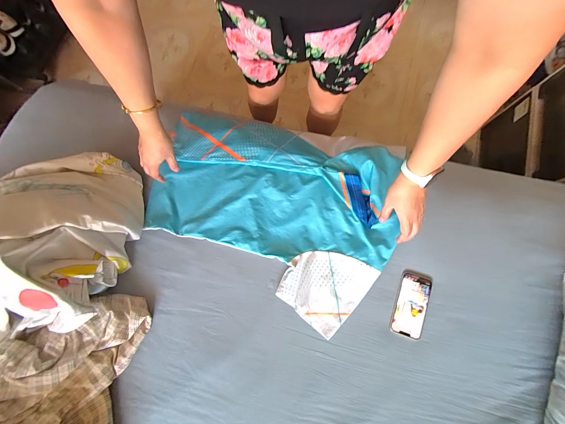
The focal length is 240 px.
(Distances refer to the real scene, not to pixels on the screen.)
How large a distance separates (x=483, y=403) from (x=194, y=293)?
0.715 m

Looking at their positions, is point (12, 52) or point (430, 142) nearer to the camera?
point (430, 142)

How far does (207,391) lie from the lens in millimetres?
551

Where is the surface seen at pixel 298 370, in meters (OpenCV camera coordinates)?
(0.039, 0.376, 0.563)

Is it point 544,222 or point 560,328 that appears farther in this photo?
point 544,222

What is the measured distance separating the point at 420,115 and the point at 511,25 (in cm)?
114.4

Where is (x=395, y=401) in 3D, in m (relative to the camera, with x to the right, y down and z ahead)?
(0.261, 0.439, 0.549)

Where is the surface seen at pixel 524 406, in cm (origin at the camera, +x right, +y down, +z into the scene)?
(53.2, 42.6, 52.1)

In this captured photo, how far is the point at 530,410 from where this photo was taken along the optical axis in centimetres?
51.6

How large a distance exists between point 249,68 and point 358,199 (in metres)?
0.447

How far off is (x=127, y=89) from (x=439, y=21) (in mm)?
1535

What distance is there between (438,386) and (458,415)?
0.061m

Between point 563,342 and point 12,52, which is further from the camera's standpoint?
point 12,52

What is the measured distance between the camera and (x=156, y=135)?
1.658ft

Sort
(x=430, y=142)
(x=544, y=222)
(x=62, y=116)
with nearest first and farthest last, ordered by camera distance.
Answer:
(x=430, y=142) → (x=544, y=222) → (x=62, y=116)

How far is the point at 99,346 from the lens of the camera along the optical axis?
0.539 m

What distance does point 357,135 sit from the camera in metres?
1.197

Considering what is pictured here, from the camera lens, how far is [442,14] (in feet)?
3.928

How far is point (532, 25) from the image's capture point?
0.701ft

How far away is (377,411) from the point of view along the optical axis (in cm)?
54.2

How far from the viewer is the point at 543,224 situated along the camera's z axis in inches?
24.48

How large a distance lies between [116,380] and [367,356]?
592 millimetres

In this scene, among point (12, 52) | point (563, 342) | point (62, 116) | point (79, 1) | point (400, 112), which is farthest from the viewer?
point (12, 52)
